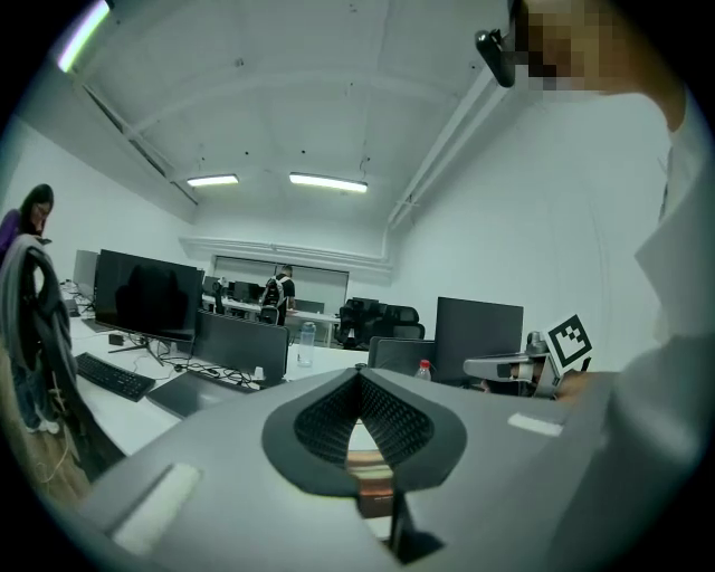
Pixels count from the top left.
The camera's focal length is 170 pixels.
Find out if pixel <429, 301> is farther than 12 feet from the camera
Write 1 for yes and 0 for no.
0
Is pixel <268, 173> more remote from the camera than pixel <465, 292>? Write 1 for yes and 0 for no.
1
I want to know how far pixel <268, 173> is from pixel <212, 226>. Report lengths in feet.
7.0
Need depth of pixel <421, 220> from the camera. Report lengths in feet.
9.1
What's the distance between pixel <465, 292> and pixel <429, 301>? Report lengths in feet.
2.3
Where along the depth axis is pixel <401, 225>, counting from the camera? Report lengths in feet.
12.0
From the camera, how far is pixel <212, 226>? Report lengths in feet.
11.1
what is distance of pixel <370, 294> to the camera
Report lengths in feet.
12.6
